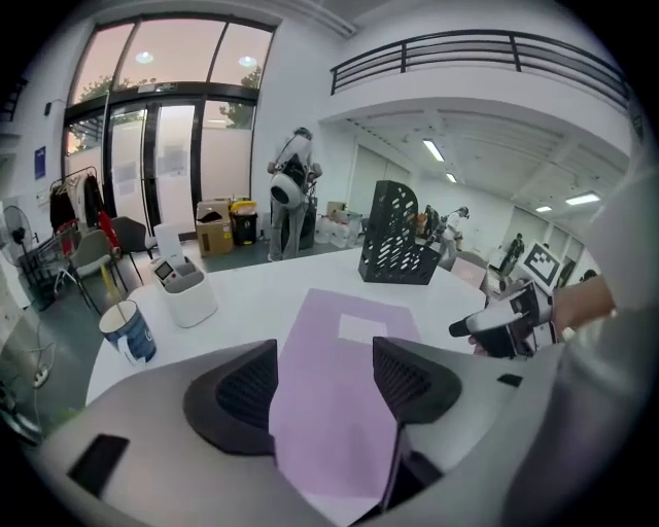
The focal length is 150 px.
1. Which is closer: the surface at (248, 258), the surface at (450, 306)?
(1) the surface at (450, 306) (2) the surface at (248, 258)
(1)
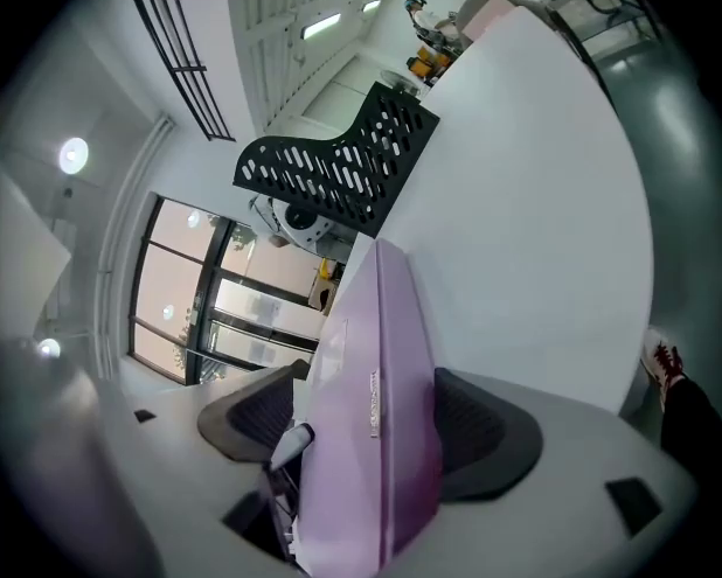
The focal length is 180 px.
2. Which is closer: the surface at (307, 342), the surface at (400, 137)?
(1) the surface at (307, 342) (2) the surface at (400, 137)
(2)
